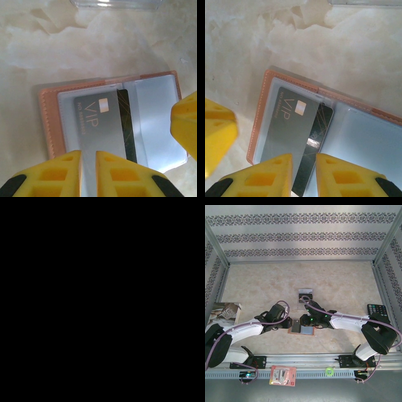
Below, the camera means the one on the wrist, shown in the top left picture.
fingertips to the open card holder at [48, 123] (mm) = left by 30, up by 2, forward by 32
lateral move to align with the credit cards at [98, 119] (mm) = right by 8
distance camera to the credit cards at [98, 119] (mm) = 134
